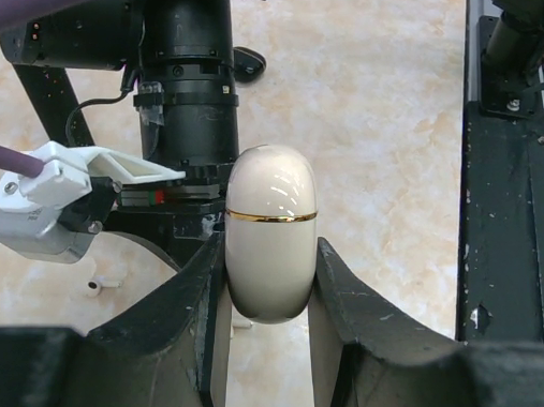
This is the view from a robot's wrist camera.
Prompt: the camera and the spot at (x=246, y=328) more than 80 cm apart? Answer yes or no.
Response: No

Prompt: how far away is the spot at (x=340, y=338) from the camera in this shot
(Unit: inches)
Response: 2.9 in from the camera.

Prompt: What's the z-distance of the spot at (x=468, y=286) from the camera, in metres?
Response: Somewhere near 0.401 m.

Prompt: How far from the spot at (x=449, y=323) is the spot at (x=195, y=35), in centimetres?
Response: Somewhere around 30.0 cm.

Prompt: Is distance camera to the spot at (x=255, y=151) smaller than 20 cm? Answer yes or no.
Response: Yes

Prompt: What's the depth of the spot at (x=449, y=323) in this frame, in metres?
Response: I'd estimate 0.383 m.

